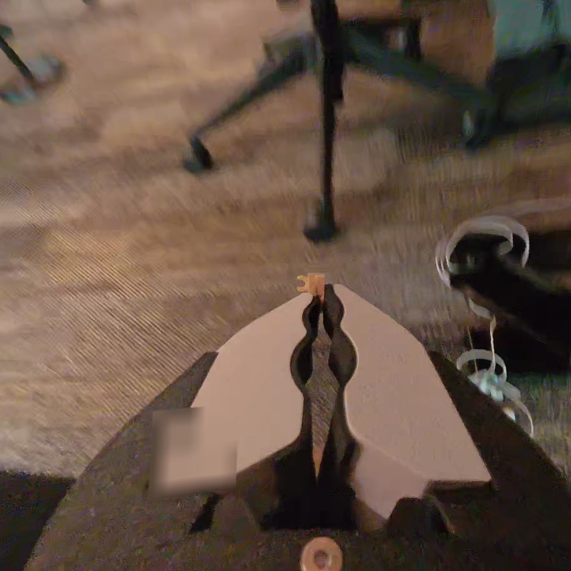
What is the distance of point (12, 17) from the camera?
1.921m

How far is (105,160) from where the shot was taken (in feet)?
3.464

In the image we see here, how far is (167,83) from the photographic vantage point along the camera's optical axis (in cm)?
122.0

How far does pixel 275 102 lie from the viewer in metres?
1.007

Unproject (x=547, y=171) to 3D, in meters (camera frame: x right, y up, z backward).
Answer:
(0.510, 0.219, -0.635)

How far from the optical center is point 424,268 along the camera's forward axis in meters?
0.589

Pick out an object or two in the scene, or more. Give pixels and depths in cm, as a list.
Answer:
- carpet [92,311]: 75.4 cm

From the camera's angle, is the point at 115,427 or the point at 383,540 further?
the point at 115,427

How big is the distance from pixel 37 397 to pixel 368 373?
77.5cm

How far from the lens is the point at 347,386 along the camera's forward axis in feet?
0.263

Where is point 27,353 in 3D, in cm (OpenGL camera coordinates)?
(-49.7, -14.1, -73.5)

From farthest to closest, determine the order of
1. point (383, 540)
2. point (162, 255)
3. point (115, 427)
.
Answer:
point (162, 255) → point (115, 427) → point (383, 540)

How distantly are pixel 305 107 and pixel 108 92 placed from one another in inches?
28.16

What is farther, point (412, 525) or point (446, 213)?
point (446, 213)

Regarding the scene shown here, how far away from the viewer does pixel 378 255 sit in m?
0.633

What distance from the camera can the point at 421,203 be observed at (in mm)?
673

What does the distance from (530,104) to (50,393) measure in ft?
3.473
